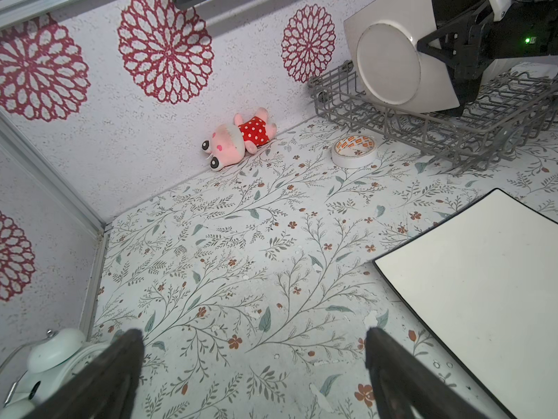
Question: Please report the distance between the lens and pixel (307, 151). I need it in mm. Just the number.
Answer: 604

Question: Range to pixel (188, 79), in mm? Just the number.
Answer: 568

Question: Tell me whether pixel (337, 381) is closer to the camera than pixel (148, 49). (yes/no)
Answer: yes

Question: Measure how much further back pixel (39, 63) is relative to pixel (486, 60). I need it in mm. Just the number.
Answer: 79

